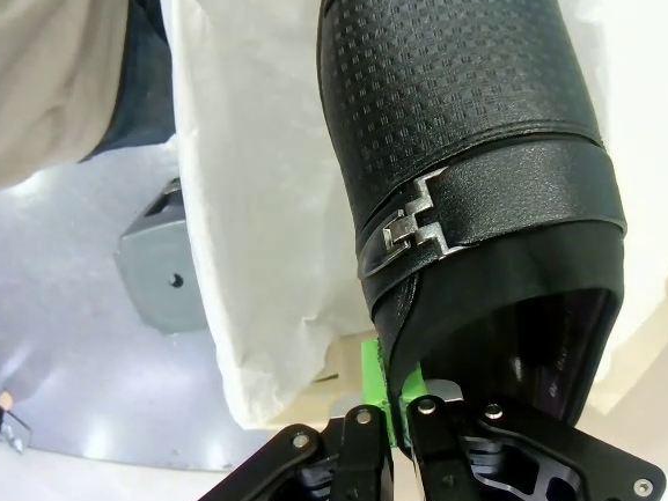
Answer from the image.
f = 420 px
the spot at pixel (x=81, y=182) distance from viewpoint: 1201 mm.
viewer distance to the spot at pixel (x=457, y=103): 105 mm.
nearer to lens (the spot at pixel (x=48, y=72) / the spot at pixel (x=377, y=248)): The spot at pixel (x=377, y=248).
camera depth of the spot at pixel (x=566, y=307): 121 mm.
the spot at pixel (x=59, y=337) range from camera: 1442 mm.
